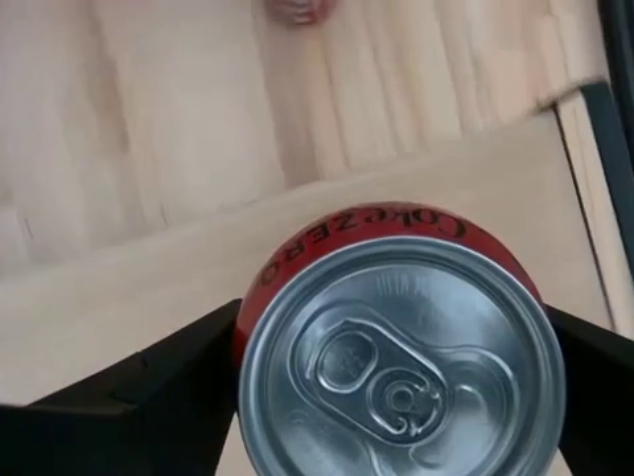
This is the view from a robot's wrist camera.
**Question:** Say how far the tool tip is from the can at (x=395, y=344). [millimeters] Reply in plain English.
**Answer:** The can at (x=395, y=344) is 34 mm away.

